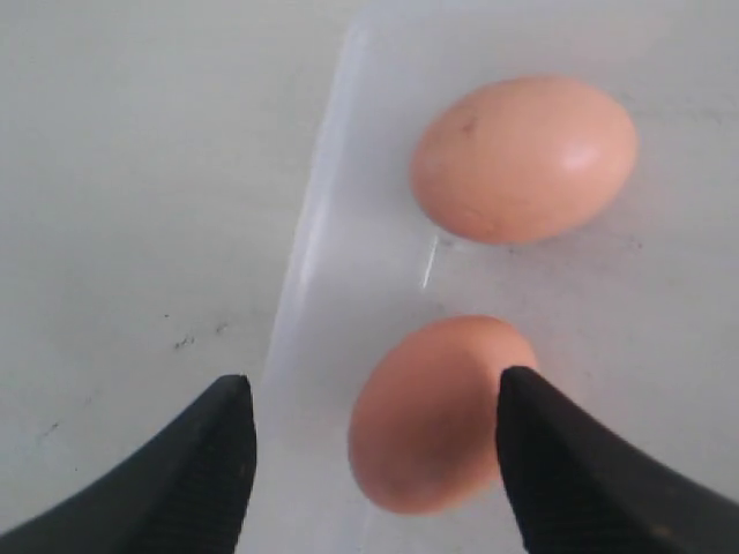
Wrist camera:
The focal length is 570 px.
The spot at (181,372) or the spot at (82,167), farther from camera?
A) the spot at (181,372) B) the spot at (82,167)
B

Can you tell how far the spot at (710,148) is from the camera?
A) 0.268 m B) 0.151 m
B

Which one is farther, camera-wise: the spot at (688,268) or the spot at (29,328)?
A) the spot at (688,268) B) the spot at (29,328)
B

the depth at the spot at (667,426)?
A) 0.074 m B) 0.148 m C) 0.298 m D) 0.600 m
B

How much distance separates the camera from the spot at (634,59)?
A) 0.232 m B) 0.459 m C) 0.165 m D) 0.327 m
C

